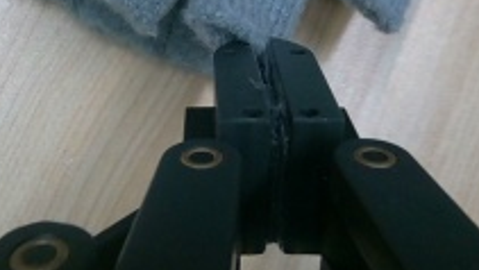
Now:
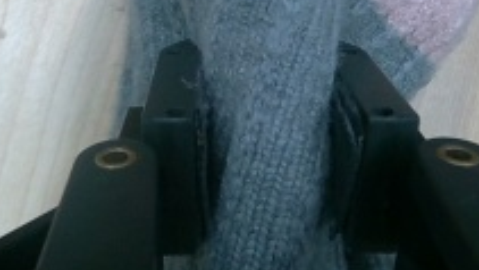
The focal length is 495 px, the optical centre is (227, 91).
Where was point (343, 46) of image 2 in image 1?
moved
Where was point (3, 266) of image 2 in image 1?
on the gripper
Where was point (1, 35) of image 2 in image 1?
out of view
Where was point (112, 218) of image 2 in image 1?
on the gripper
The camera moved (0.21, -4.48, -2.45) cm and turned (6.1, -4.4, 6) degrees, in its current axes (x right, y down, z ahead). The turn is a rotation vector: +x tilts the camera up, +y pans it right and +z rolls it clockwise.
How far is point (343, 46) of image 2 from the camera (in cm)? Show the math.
In image 1: it moved, so can't triangulate
Estimated depth ≈ 10.7 cm
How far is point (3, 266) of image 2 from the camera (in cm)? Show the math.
In image 1: it moves with the camera, so can't triangulate
Estimated depth ≈ 6.6 cm
